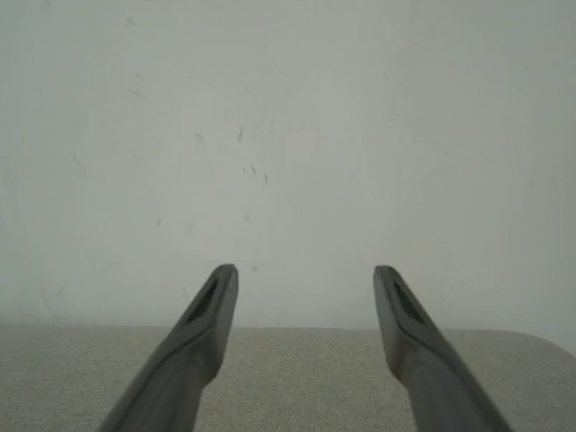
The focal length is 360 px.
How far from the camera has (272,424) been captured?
31.5 centimetres

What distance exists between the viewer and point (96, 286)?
2.113ft

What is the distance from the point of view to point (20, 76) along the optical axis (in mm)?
534

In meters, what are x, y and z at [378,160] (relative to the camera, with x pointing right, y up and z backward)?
(0.134, 0.082, -0.530)

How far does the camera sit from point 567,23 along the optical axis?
463 mm

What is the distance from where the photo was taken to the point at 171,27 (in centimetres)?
49.7

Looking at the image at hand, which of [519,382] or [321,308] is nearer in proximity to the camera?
[519,382]

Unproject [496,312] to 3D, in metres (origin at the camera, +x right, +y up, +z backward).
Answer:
(0.361, -0.168, -0.593)

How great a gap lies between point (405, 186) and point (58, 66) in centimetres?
53.2

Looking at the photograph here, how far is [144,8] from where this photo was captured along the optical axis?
494 mm

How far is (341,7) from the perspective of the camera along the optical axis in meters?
0.48

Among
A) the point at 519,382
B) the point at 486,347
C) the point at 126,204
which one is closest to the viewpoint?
the point at 519,382

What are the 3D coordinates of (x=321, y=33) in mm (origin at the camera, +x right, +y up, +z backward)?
(45, 245, -488)

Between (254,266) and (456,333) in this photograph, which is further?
(254,266)

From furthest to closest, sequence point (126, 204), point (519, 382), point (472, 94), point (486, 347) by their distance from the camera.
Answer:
1. point (126, 204)
2. point (472, 94)
3. point (486, 347)
4. point (519, 382)

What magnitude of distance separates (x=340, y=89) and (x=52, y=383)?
49.5cm

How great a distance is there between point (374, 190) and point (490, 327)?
0.33 m

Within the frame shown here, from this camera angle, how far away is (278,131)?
20.72 inches

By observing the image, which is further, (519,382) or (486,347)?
(486,347)

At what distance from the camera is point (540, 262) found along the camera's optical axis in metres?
0.56

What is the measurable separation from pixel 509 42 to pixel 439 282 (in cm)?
37.3

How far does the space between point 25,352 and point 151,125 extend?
1.110ft

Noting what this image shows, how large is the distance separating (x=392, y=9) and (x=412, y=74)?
8.7 cm
